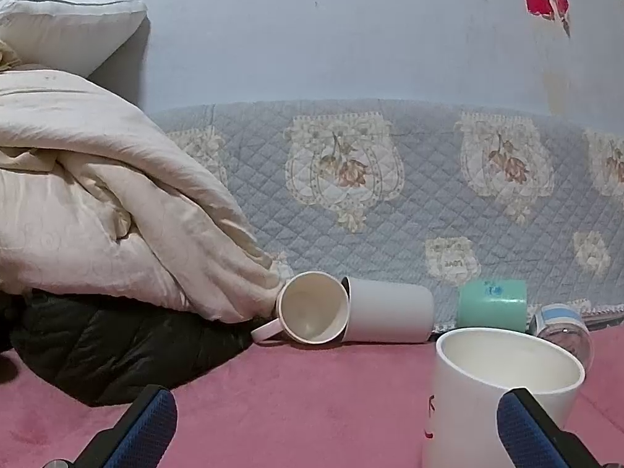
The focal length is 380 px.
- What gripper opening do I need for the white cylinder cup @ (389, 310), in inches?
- 2.9in
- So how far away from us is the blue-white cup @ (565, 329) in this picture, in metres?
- 0.374m
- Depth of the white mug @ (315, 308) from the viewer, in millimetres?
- 442mm
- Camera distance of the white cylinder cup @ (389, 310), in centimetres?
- 44.3cm
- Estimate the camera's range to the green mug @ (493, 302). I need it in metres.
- 0.441m
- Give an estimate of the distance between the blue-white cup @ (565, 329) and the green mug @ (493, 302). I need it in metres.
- 0.099m
